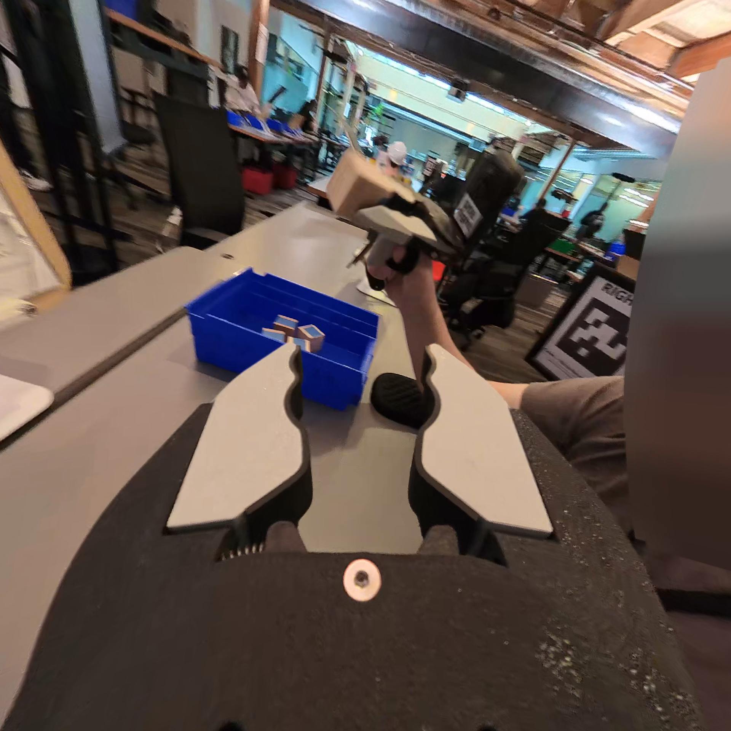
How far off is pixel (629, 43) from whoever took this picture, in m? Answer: 4.16 m
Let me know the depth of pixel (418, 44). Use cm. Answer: 456 cm
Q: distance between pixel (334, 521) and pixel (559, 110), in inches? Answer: 266 in
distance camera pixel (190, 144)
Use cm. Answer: 119 cm
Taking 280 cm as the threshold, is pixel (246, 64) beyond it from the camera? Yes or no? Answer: yes
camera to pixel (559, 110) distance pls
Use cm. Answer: 477 cm
